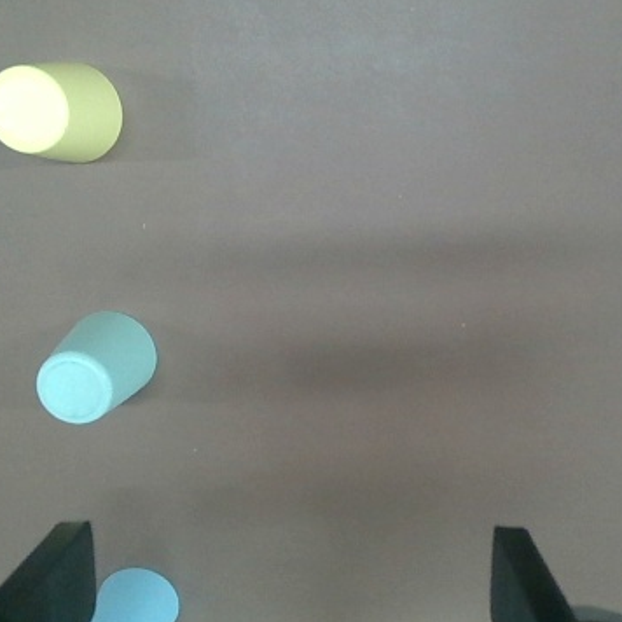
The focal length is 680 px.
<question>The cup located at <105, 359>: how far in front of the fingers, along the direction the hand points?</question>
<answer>About 33.1 centimetres</answer>
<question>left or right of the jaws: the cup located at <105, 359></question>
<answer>Left</answer>
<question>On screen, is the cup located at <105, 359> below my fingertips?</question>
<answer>No</answer>
